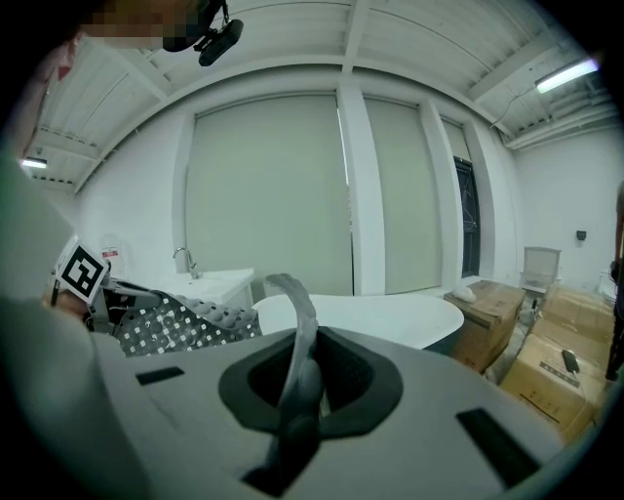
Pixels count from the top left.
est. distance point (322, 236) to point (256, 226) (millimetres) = 563
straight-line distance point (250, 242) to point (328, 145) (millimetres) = 1118
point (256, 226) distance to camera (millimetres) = 1200
